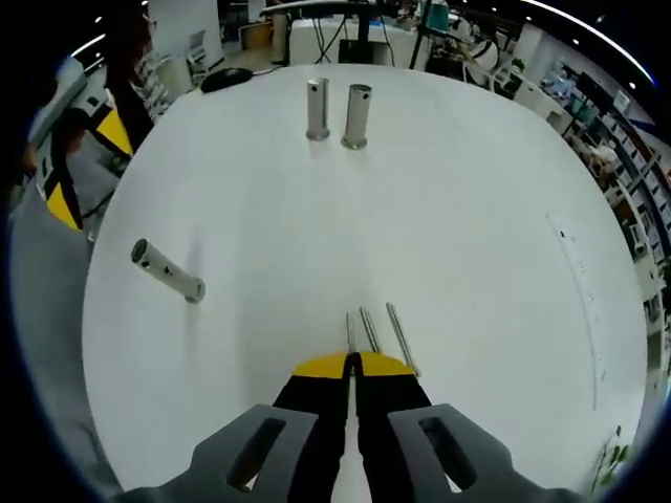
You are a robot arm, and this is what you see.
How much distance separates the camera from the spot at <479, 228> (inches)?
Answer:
6.7 inches or so.
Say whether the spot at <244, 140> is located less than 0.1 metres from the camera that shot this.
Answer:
No.
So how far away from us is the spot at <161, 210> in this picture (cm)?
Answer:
That's 15.6 centimetres.
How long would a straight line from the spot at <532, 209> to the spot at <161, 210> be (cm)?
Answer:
Close to 40.4 centimetres.
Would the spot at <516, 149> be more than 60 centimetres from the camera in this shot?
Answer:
No.
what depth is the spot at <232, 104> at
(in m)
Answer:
About 0.248 metres.
